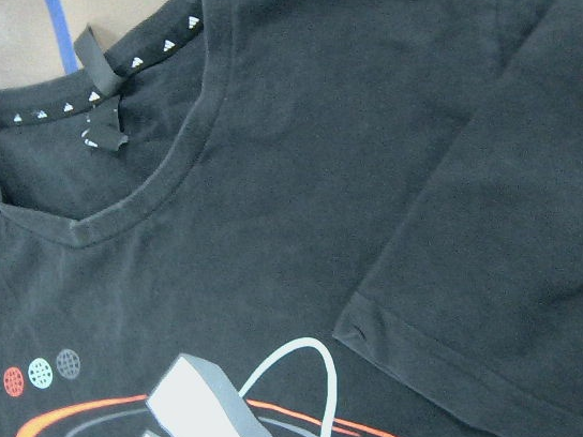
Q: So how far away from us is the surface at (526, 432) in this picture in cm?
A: 19.8 centimeters
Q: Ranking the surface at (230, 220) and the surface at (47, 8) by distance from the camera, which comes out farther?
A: The surface at (47, 8)
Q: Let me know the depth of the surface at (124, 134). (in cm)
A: 27.6 centimeters
